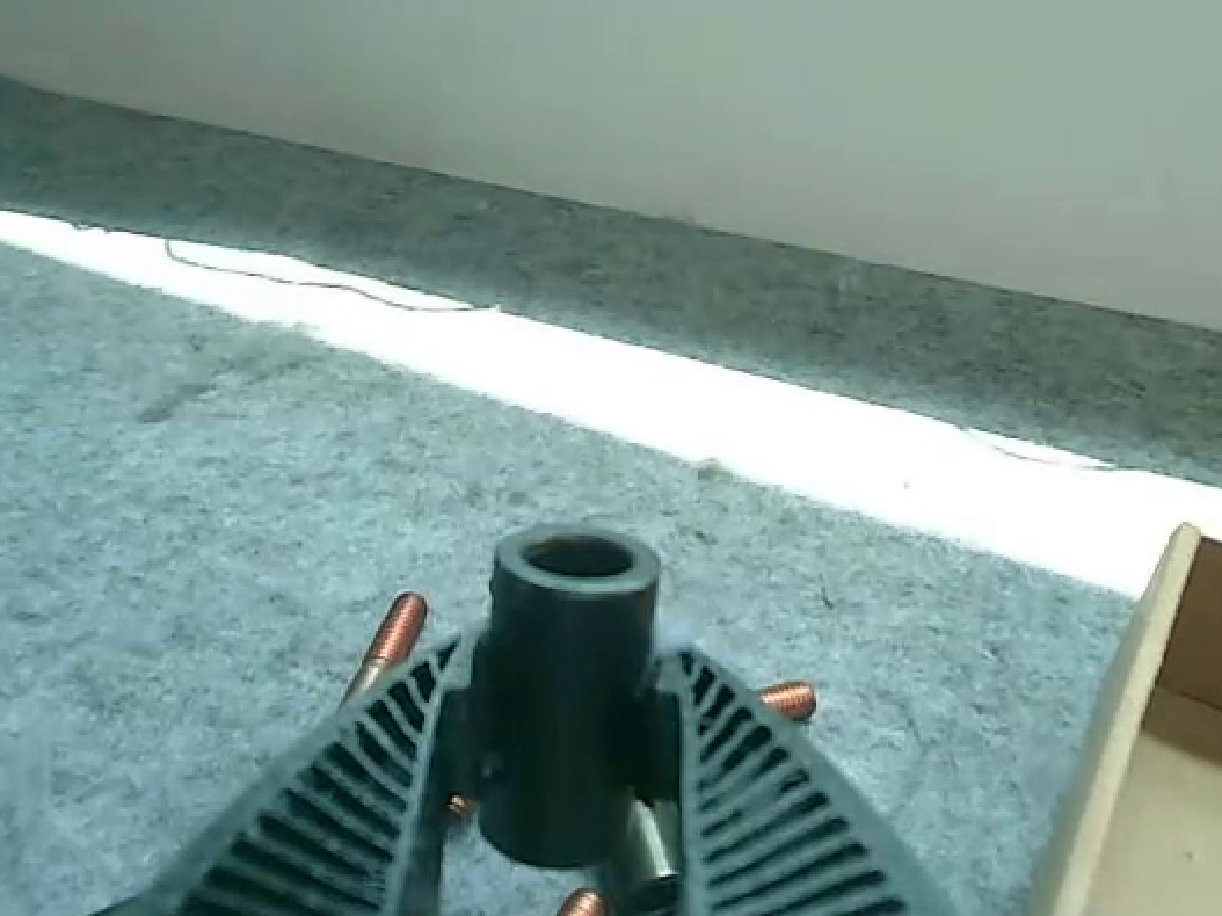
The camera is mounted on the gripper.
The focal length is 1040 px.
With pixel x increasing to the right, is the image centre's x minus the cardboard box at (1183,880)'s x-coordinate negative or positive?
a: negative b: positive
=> a
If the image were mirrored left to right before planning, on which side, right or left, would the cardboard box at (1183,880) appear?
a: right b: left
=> b
